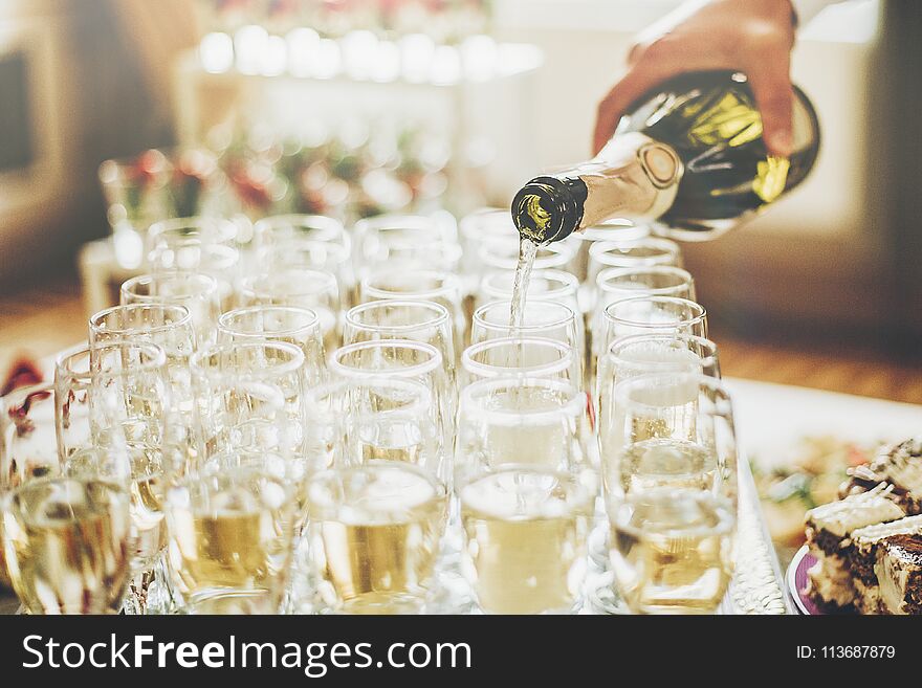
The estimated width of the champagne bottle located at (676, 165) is 3.5 inches.
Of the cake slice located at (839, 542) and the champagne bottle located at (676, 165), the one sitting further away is the champagne bottle.
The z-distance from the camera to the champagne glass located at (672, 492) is 28.4 inches.
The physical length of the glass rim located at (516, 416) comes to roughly 2.1 inches.
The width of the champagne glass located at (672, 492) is 2.2 inches.
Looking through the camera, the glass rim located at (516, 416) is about 28.6 inches away.
